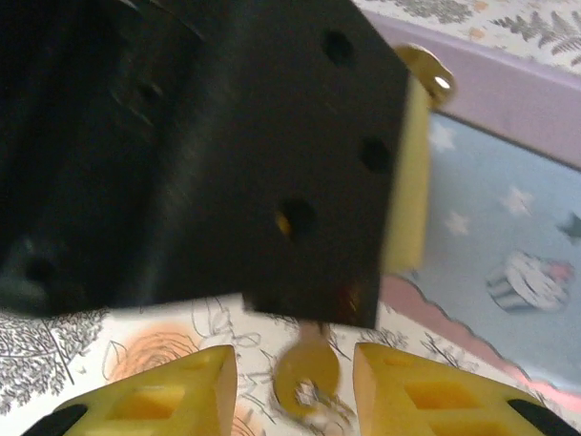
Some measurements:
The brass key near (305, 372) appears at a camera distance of 15.6 cm.
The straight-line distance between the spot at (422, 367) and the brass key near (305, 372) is 9.1 cm.
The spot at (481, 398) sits 6.4 cm from the camera.
